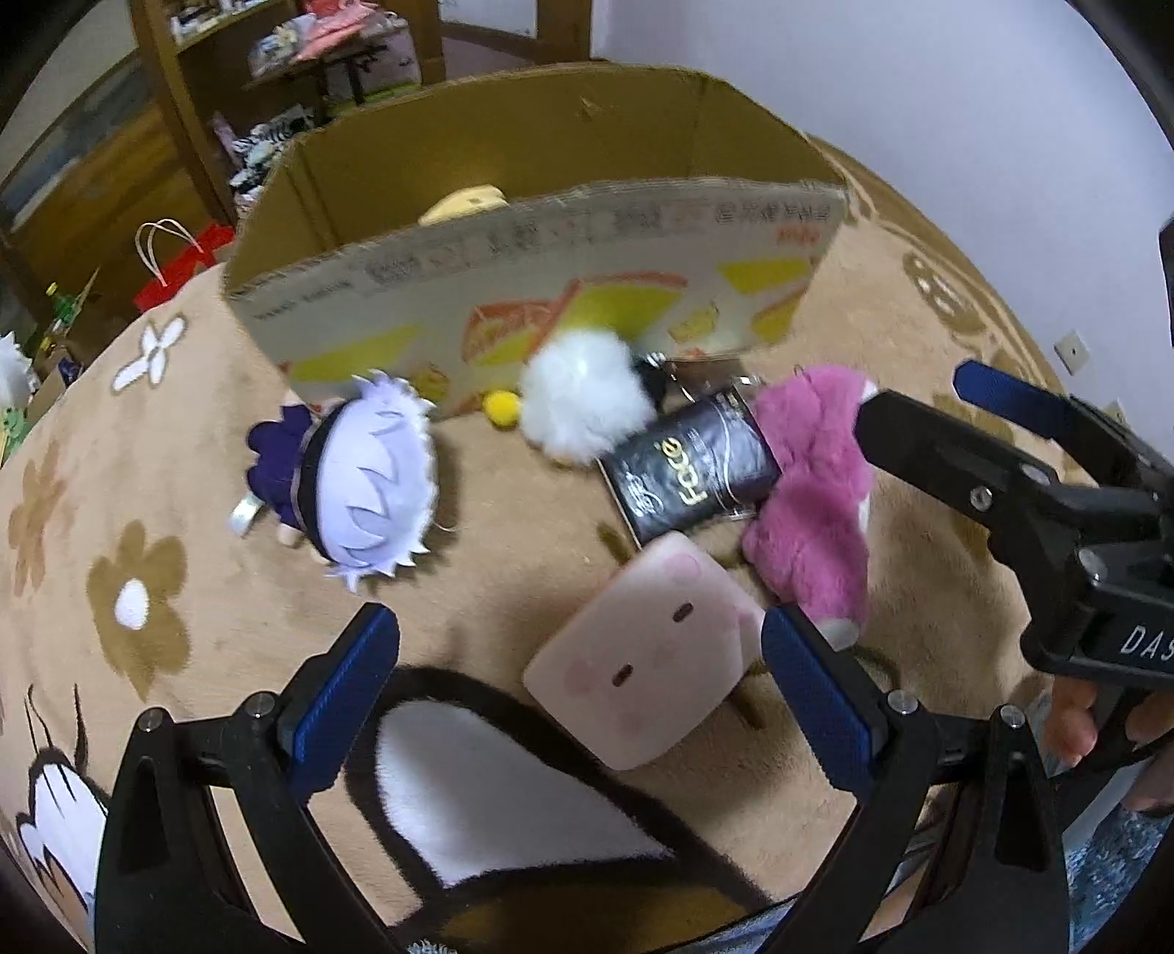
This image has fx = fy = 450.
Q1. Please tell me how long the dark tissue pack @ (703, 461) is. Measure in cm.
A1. The longest visible dimension of the dark tissue pack @ (703, 461) is 6.4 centimeters.

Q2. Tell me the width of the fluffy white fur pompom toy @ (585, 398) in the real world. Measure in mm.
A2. The estimated width of the fluffy white fur pompom toy @ (585, 398) is 54 millimeters.

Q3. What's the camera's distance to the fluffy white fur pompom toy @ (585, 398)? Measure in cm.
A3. Relative to the camera, the fluffy white fur pompom toy @ (585, 398) sits at a depth of 16.9 centimeters.

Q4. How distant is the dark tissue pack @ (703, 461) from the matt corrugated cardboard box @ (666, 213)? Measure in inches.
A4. distance from the matt corrugated cardboard box @ (666, 213) to the dark tissue pack @ (703, 461) is roughly 3.7 inches

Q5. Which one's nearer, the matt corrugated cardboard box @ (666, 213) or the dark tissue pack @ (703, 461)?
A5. Checking the matt corrugated cardboard box @ (666, 213) against the dark tissue pack @ (703, 461), the one with less depth is the matt corrugated cardboard box.

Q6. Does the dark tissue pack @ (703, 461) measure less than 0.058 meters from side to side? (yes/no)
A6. yes

